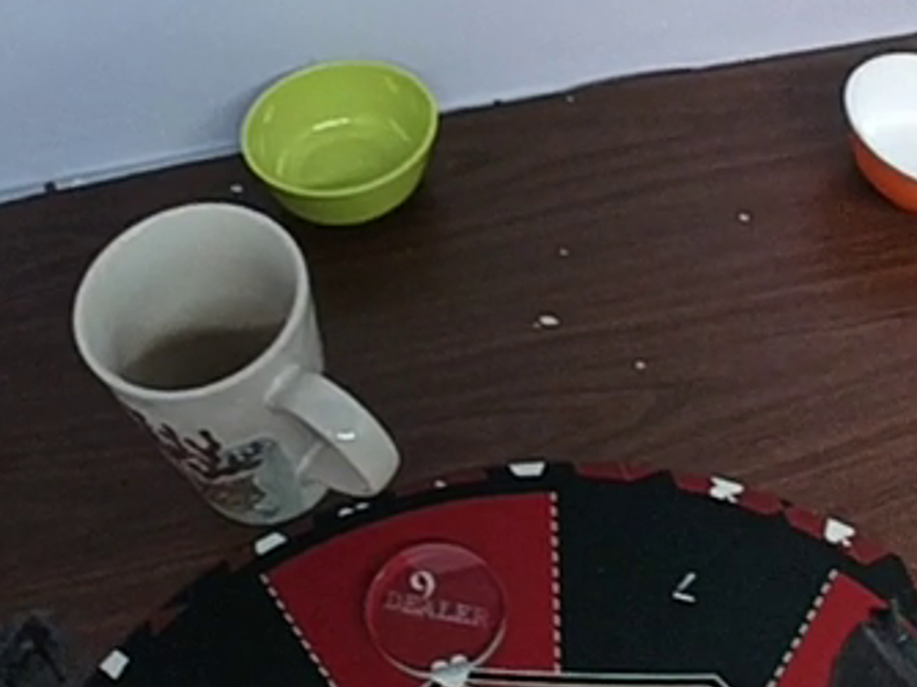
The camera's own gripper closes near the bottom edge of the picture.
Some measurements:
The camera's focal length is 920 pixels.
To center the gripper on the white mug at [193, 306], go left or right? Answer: left
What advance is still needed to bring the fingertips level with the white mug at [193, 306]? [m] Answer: 0.266
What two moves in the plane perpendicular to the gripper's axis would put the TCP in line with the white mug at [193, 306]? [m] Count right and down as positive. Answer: (-0.112, 0.112)
